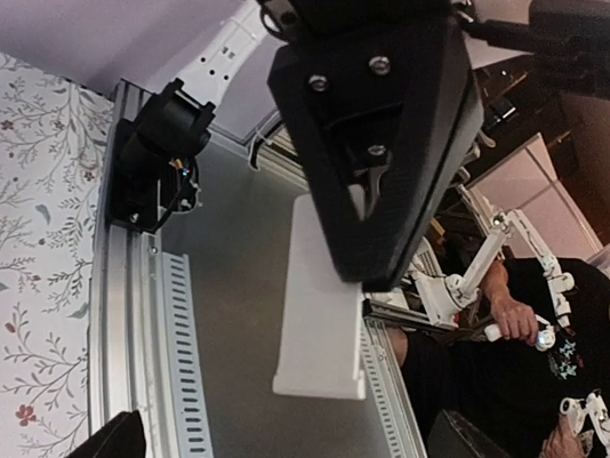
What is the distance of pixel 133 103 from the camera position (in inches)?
23.03

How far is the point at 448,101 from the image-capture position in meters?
0.101

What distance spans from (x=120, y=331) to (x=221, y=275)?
0.178 m

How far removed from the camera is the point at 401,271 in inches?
3.90

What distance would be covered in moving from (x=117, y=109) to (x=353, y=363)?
0.589 metres

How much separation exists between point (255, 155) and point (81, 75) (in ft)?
1.207

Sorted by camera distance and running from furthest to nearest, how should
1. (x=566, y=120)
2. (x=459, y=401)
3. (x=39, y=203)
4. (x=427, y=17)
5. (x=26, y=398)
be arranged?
(x=566, y=120)
(x=459, y=401)
(x=39, y=203)
(x=26, y=398)
(x=427, y=17)

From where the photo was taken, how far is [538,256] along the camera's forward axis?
0.869 meters

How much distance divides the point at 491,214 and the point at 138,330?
133.24 inches

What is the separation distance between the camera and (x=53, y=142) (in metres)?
0.416

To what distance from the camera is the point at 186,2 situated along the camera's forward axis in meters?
0.531

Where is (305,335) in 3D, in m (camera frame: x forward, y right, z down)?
(0.104, 0.000, 0.029)

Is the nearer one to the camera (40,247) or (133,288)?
(40,247)

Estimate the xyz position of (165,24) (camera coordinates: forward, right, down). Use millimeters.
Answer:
(548, -224, -335)

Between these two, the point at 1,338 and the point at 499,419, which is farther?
the point at 499,419

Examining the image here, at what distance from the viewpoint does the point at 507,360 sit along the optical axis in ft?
2.742

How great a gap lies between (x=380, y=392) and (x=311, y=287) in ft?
1.969

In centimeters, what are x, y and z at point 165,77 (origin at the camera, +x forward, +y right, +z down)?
(62.8, -24.6, -27.2)

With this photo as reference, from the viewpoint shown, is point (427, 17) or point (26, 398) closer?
point (427, 17)

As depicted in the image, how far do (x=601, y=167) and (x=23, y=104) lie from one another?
4.477m

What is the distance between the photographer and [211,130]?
711mm

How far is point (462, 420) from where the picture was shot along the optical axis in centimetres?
8.4

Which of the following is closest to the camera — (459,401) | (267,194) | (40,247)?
(40,247)
